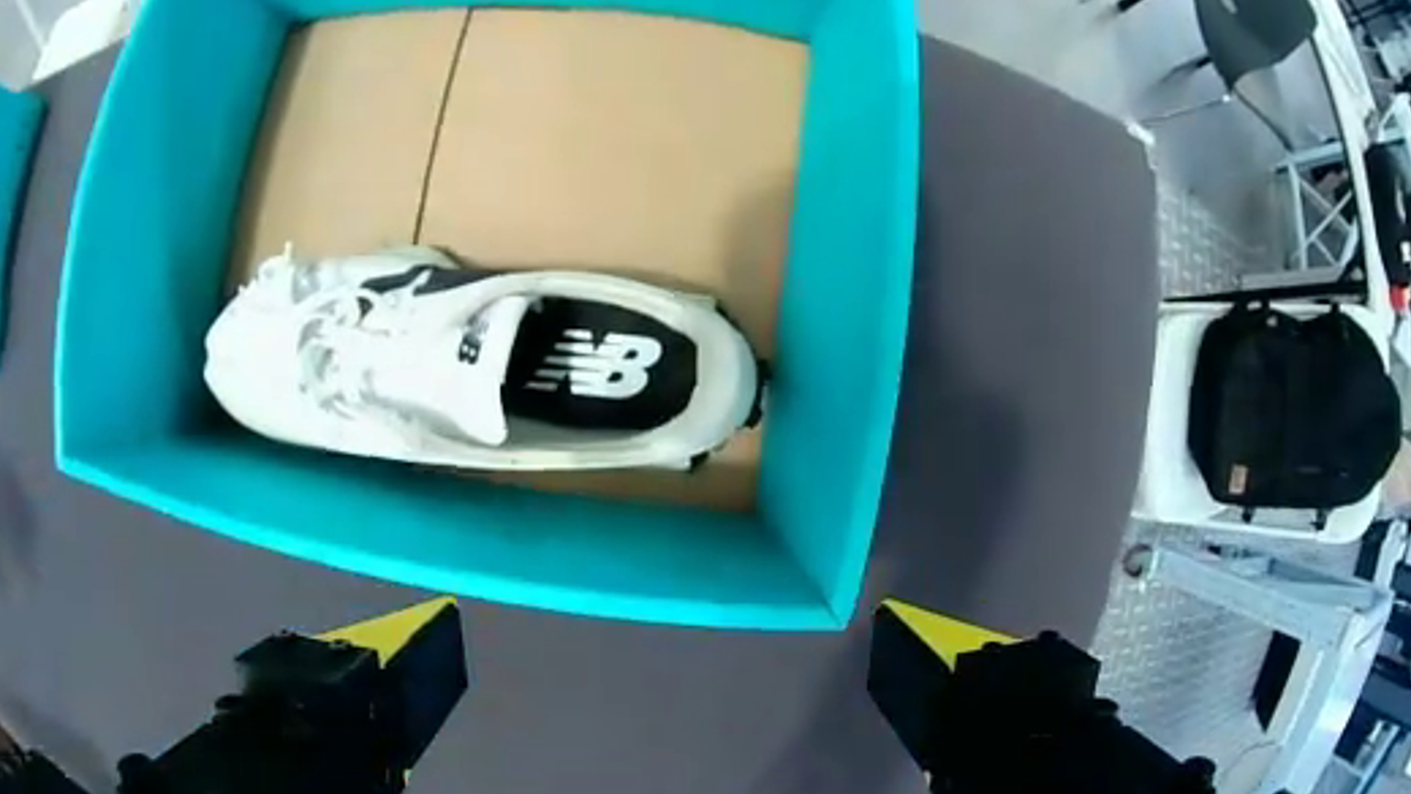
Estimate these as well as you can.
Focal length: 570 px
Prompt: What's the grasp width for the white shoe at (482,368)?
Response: 73 mm

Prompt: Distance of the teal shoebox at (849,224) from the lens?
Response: 213 mm

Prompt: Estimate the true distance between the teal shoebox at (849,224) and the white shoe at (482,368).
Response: 150 mm

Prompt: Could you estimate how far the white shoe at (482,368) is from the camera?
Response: 191 mm

